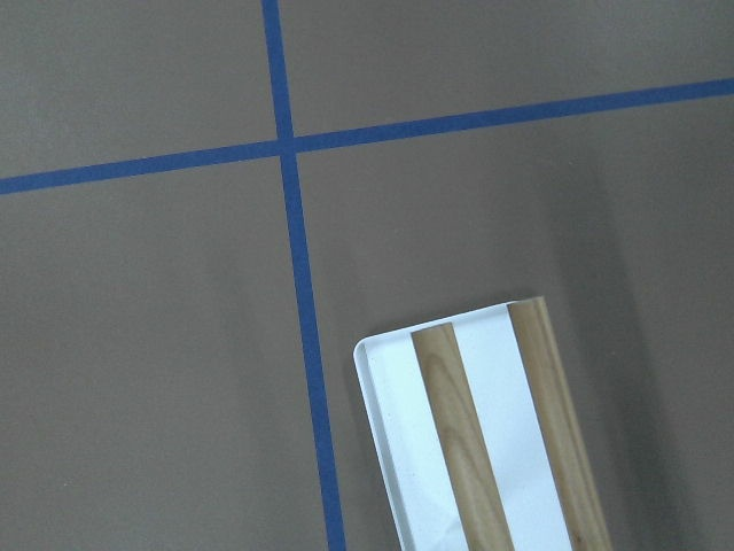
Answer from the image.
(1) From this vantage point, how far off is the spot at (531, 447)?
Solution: ~29.9 cm
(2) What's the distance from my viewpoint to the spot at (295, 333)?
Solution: ~31.1 cm
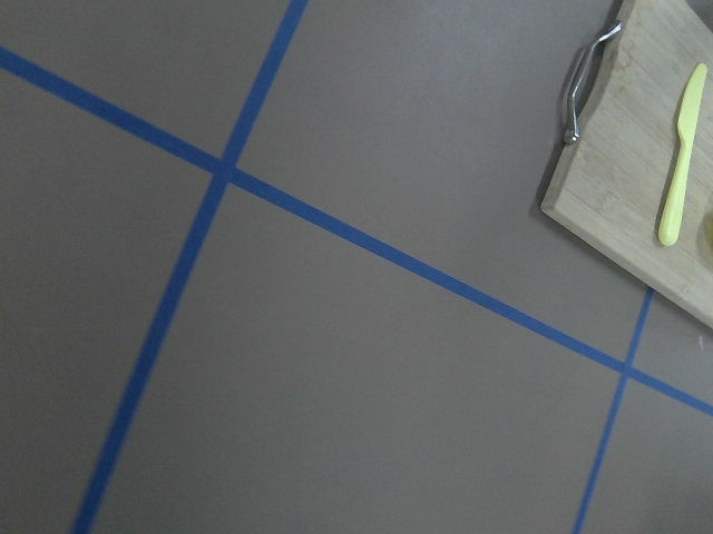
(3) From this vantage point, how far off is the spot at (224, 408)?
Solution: ~32.4 cm
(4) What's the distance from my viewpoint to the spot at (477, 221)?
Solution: ~40.3 cm
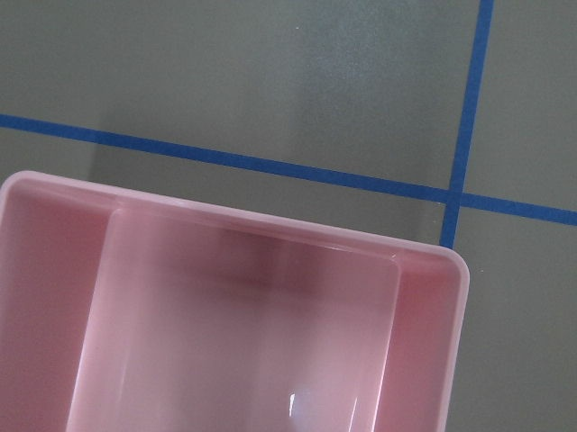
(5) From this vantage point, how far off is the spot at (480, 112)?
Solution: ~31.4 cm
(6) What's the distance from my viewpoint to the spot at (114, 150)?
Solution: ~32.6 cm
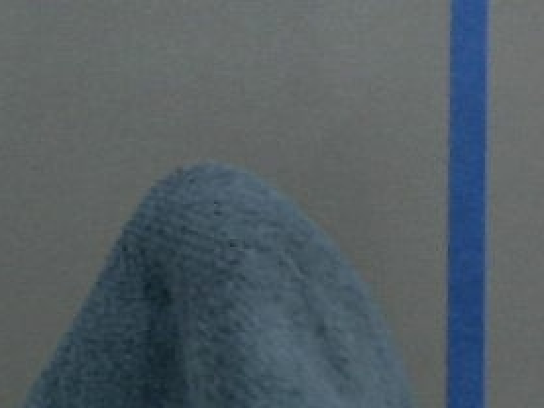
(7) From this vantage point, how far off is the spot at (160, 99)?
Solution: ~23.2 cm
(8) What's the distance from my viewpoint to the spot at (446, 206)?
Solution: ~24.1 cm
